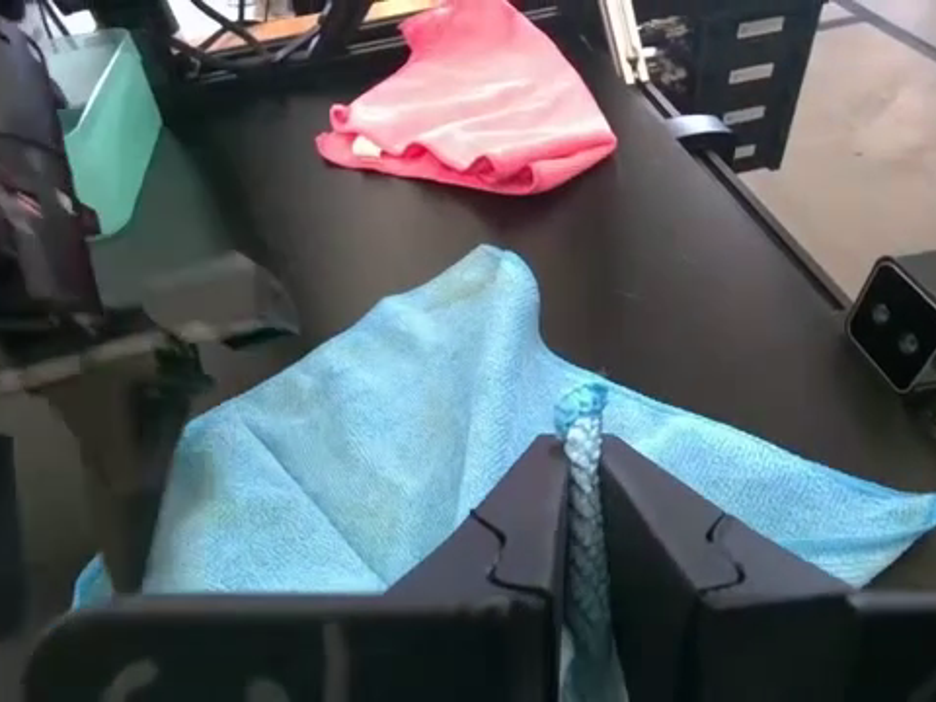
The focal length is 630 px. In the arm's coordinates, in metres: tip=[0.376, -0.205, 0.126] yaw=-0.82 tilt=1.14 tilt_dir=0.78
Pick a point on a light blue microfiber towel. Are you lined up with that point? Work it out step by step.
Light blue microfiber towel: pixel (459, 449)
Where the gripper would land if lowered vertically: below the picture
Error right in the picture: about -0.045 m
Error up in the picture: about 0.097 m
Picture right, in the arm's axes = (cos(yaw), sin(yaw)) = (cos(-0.82), sin(-0.82)) = (0.682, -0.731)
Picture up, in the arm's axes = (-sin(yaw), cos(yaw)) = (0.731, 0.682)
Move = error right * picture right + error up * picture up = -0.045 * (0.682, -0.731) + 0.097 * (0.731, 0.682) = (0.040, 0.099) m
Goal = tip + move = (0.376, -0.205) + (0.040, 0.099) = (0.416, -0.106) m
Length of the move = sqrt(0.040^2 + 0.099^2) = 0.107 m
Lined up (within 0.02 m)? 0.107 >= 0.02, so no
